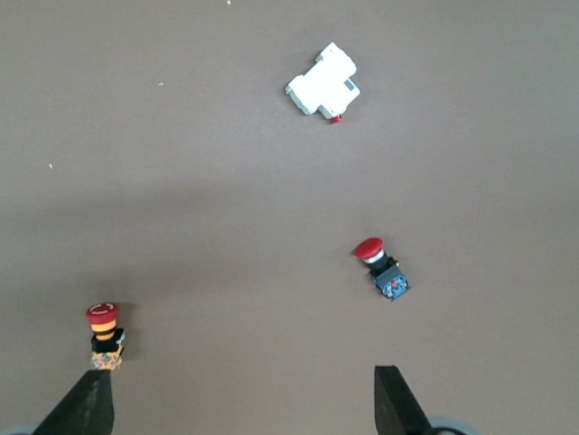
the surface at (258, 272) depth (from camera) ... 58.1cm
distance between the surface at (264, 154) and the surface at (54, 136) ... 25.6cm
distance from camera to the surface at (54, 136) ... 52.7cm
